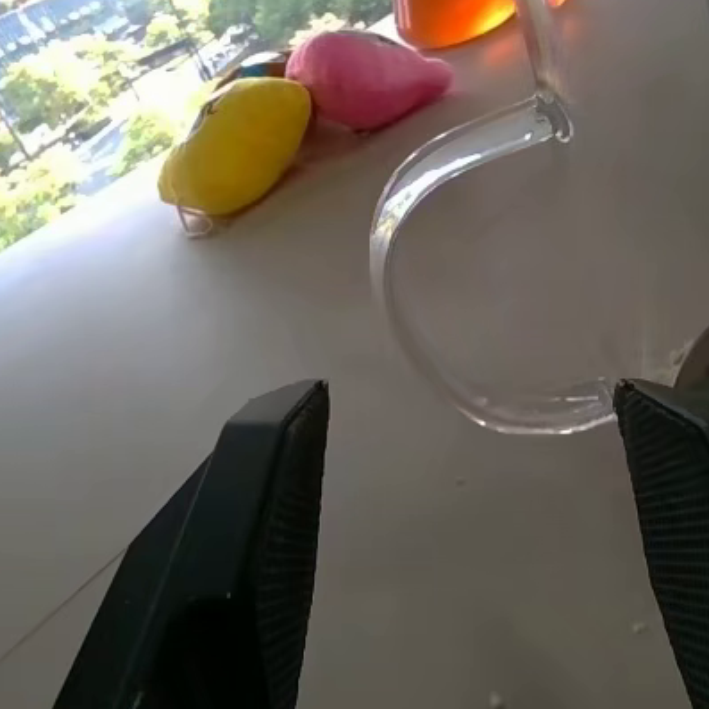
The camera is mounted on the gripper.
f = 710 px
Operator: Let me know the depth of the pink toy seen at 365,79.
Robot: 39.0 centimetres
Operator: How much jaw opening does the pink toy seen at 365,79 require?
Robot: 5.1 centimetres
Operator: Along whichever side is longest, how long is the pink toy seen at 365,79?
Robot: 8.1 centimetres
